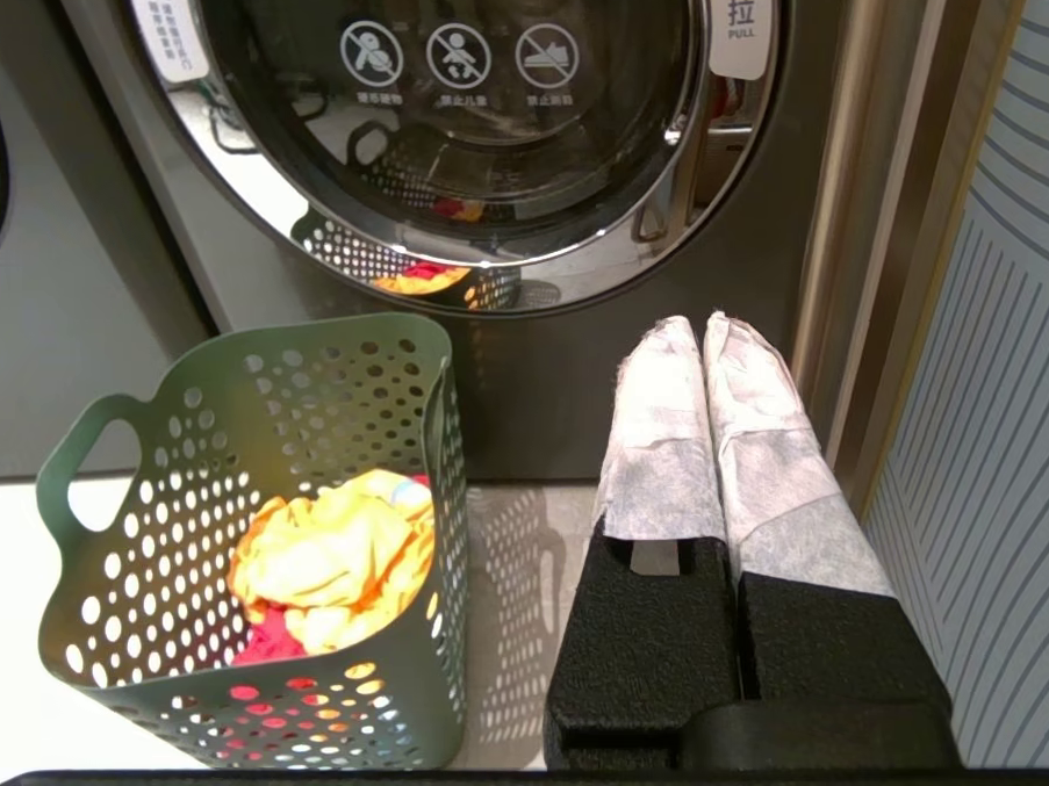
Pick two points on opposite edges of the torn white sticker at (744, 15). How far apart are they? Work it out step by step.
True span ≈ 4.9 cm
Opposite edges: (710, 15), (773, 15)
Apparent span = 773 - 710 = 63 px
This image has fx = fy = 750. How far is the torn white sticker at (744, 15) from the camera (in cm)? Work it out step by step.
Distance from the camera = focal length · true span / apparent span = 750 · 4.9 / 63 = 58.3 cm
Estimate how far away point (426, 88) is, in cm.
61.7
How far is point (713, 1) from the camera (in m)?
0.563
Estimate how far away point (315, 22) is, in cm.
58.4
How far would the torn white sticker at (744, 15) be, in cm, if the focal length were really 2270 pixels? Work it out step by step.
Distance from the camera = focal length · true span / apparent span = 2270 · 4.9 / 63 = 176.6 cm
